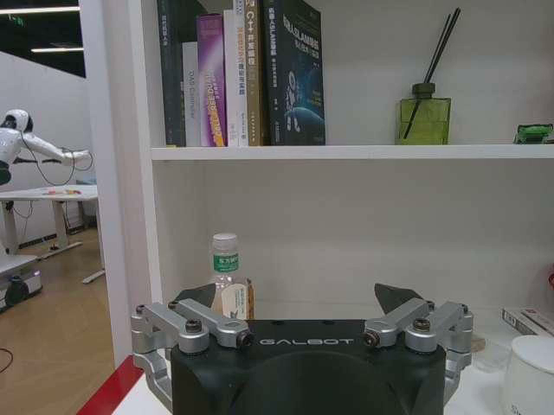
What's the depth of the spot at (44, 181) in this frame, in cm? Round it. Reply in plain English.
Answer:
It's roughly 428 cm from the lens.
Which has the larger depth value, the spot at (421, 41) or the spot at (8, 230)? Reply in plain English.
Answer:
That's the spot at (8, 230).
what is distance of the spot at (252, 226) to the camera
[cm] Round it. Reply in plain English.
Answer:
Estimated at 76 cm.
Is the spot at (315, 169) more distant from the camera than 100 cm? Answer yes or no.
Answer:
no
